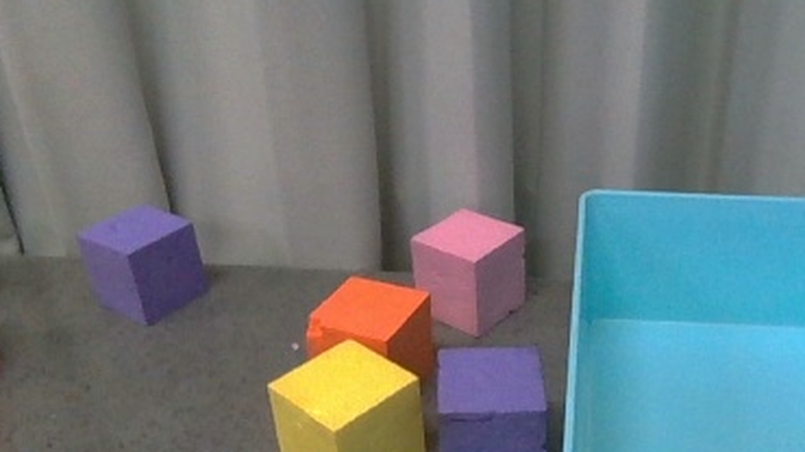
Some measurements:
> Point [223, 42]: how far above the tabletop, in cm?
18.7 centimetres
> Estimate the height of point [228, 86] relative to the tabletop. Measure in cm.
15.4 centimetres
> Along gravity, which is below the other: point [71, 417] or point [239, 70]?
point [71, 417]
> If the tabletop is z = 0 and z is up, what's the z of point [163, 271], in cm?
3.6 centimetres
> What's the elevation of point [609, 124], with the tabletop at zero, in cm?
12.4 centimetres
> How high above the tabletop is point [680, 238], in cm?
7.0 centimetres
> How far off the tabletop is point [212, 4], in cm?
21.4 centimetres
